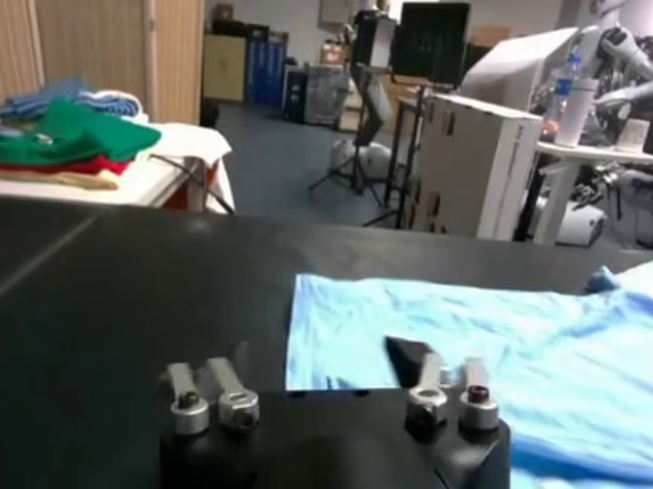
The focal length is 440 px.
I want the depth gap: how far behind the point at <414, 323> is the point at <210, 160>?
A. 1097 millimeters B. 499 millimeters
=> B
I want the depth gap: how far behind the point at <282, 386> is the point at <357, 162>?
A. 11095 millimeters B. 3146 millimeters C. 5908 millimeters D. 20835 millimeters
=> B
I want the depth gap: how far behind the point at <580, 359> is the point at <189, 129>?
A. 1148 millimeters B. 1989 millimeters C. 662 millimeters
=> C
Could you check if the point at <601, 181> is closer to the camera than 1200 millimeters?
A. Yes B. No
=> B
